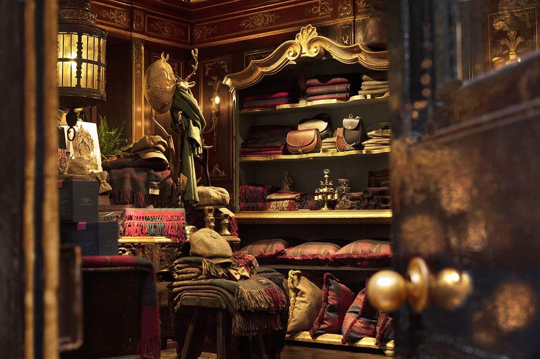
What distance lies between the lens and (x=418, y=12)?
0.79 m

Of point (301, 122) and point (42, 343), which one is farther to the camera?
point (301, 122)

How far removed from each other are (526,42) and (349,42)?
4.55m

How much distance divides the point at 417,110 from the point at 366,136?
4.69 meters

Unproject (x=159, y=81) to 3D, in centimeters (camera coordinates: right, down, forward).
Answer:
(-73, -65, 448)

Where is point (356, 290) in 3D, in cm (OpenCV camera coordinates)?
(67, 86, 523)

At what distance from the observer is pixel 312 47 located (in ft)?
17.6

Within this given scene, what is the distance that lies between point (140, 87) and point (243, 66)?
95cm

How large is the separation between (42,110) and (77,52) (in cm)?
283

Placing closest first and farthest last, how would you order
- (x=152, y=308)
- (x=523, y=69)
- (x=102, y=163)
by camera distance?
(x=523, y=69) → (x=152, y=308) → (x=102, y=163)

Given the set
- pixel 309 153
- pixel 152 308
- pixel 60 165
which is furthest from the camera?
pixel 309 153

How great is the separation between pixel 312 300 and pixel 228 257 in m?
1.42

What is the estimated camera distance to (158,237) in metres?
4.04

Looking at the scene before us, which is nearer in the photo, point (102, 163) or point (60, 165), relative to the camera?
point (60, 165)

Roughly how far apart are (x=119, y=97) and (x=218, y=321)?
10.4 ft

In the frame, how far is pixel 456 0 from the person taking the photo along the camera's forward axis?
805 mm

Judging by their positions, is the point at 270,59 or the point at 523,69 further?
the point at 270,59

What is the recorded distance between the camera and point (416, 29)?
2.60 ft

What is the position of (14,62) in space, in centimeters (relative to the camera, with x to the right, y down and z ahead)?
(-32, -15, 84)

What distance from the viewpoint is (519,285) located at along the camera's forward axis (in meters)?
0.62

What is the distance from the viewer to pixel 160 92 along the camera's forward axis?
4.47 metres

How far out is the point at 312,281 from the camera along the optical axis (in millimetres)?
5098

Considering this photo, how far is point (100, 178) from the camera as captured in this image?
411 cm
